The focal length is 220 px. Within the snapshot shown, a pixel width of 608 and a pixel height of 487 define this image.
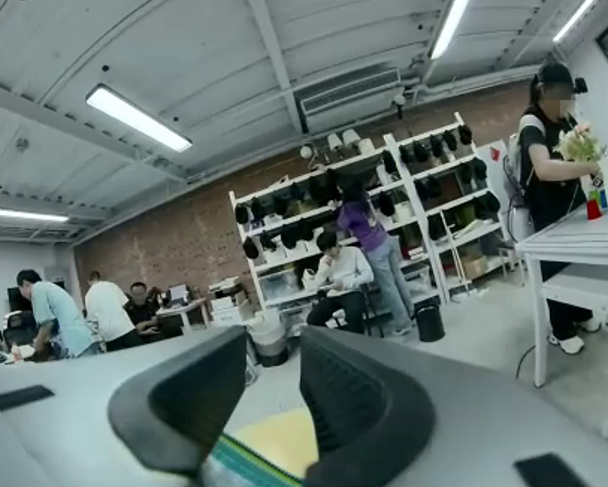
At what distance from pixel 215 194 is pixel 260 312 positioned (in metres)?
1.942

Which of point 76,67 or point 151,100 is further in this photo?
point 151,100

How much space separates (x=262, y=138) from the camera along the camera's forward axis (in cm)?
316.1

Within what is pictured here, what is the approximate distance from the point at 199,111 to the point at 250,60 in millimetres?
858

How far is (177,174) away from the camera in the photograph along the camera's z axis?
305.9 cm

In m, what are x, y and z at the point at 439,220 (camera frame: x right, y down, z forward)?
(1.536, -0.230, 2.405)

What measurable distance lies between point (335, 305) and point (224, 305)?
154.2cm

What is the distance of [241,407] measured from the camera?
1.638 metres

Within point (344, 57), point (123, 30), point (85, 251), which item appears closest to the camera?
point (123, 30)

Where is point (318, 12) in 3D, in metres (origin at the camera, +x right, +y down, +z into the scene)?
(0.214, -1.974, 1.391)

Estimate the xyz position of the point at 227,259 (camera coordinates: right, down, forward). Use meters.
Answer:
(-1.170, 0.260, 3.370)

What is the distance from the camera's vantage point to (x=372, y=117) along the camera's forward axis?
2.940 meters

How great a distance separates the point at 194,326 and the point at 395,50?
185.27 inches

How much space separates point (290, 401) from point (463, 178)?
288.1cm

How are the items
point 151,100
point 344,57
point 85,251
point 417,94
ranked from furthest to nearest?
1. point 85,251
2. point 417,94
3. point 344,57
4. point 151,100

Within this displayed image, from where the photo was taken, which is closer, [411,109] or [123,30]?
[123,30]

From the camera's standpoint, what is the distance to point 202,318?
331.0cm

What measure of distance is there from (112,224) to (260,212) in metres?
3.235

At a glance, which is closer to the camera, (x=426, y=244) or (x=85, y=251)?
(x=426, y=244)

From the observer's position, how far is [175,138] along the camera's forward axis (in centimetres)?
187.9

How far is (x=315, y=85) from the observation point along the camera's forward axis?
2307 millimetres

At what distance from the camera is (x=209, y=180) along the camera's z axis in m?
3.255

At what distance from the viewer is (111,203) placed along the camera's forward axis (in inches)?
130.32
